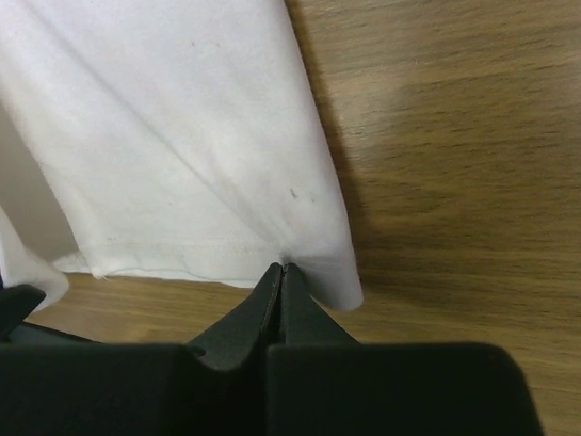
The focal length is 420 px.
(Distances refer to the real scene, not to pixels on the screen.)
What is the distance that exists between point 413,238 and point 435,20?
60mm

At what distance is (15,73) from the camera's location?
16.7 centimetres

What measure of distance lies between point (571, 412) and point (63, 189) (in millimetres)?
220

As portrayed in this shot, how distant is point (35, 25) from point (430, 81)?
5.36 inches

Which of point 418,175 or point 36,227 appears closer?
point 418,175

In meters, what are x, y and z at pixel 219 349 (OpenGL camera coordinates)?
(-0.013, -0.024, -0.076)

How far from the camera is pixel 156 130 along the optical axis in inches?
5.74

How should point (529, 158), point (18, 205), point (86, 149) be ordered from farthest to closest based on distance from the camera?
1. point (18, 205)
2. point (86, 149)
3. point (529, 158)

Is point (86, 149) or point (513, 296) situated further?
point (86, 149)

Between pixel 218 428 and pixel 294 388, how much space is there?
0.026 meters

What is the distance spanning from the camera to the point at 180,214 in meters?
0.165

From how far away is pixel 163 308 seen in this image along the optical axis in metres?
0.222

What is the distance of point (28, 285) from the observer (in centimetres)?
17.5

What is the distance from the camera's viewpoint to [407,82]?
3.99 inches

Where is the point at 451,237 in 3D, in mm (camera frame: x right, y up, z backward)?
(46, -5, -118)

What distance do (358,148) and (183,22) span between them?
0.199ft

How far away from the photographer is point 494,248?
11.4 centimetres

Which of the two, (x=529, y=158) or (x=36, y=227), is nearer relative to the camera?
(x=529, y=158)

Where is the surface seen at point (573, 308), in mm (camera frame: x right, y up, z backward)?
(77, -25, -112)

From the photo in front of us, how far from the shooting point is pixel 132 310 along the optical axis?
241 millimetres

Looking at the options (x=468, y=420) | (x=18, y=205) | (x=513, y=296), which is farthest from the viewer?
(x=18, y=205)

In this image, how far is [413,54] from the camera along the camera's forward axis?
0.097 meters

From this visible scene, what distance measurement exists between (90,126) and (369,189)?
11.1 cm
